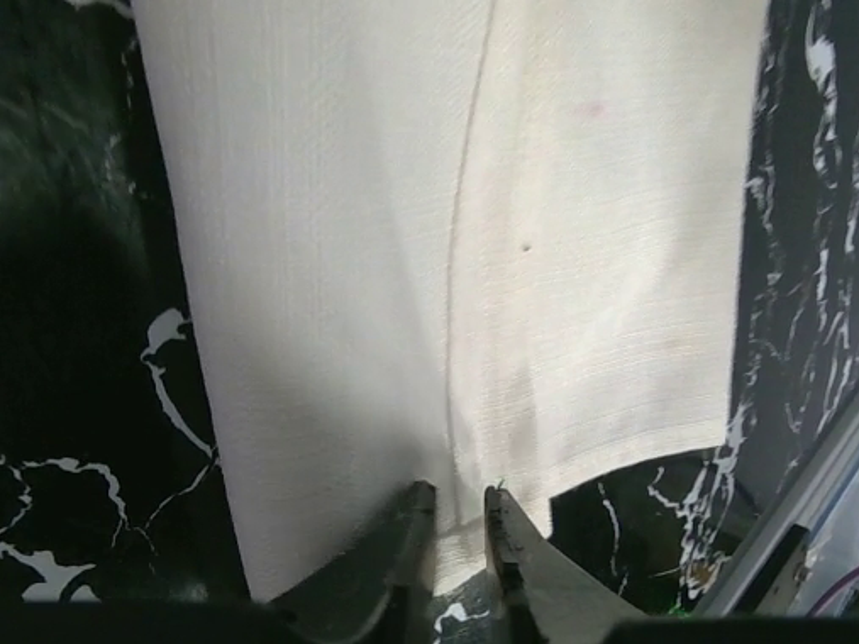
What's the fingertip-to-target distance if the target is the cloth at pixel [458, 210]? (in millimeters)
Roughly 62 millimeters.
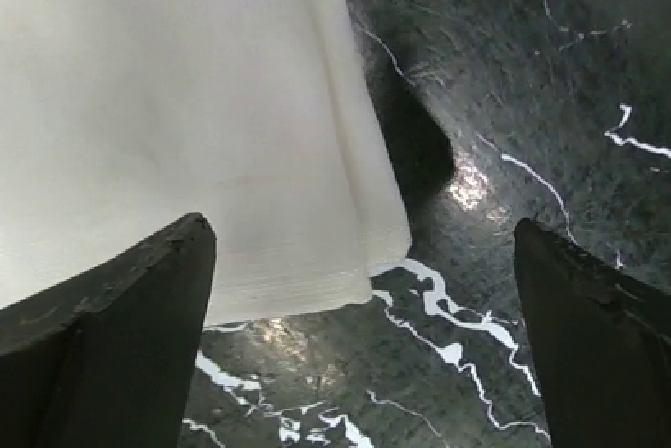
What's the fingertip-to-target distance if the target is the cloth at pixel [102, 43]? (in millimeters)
Roughly 78 millimeters.
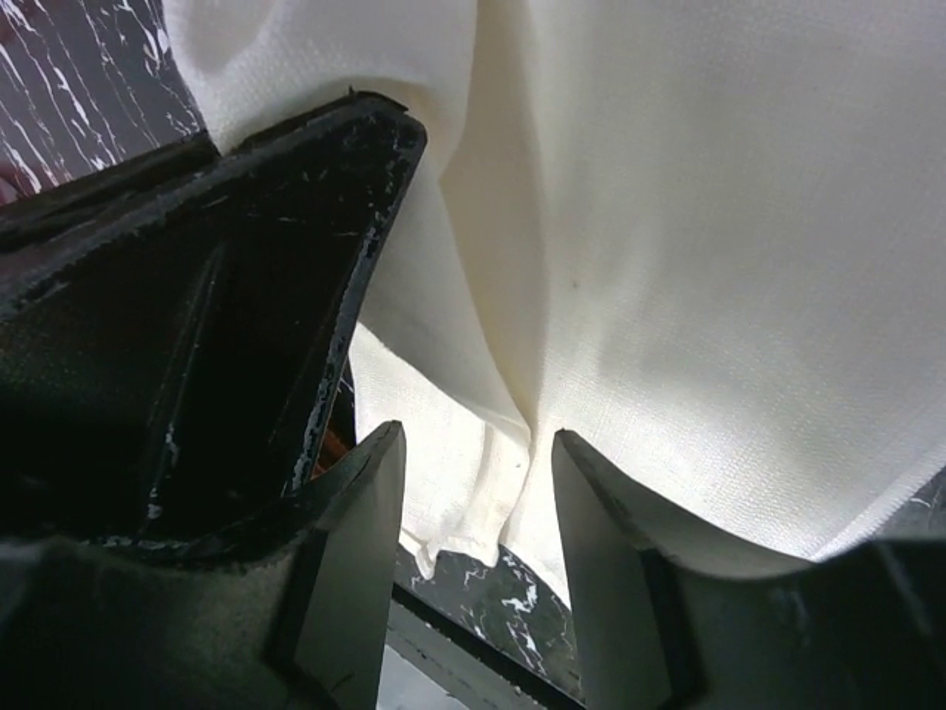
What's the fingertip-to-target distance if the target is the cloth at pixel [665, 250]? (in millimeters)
Roughly 66 millimeters.
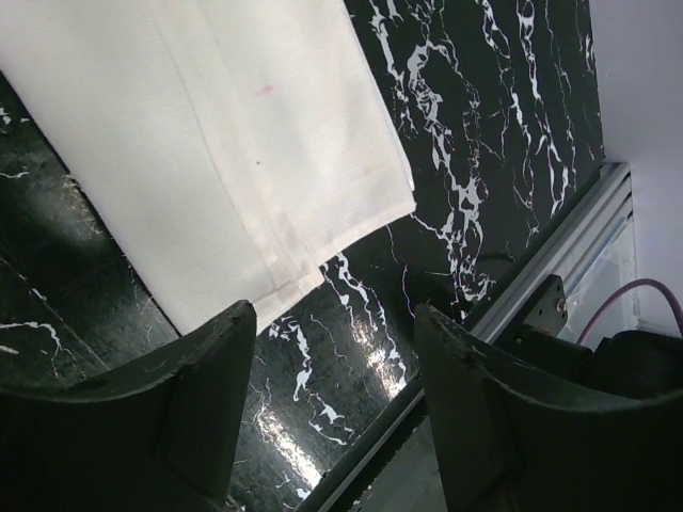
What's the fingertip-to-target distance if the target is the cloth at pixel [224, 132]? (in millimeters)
Roughly 117 millimeters.
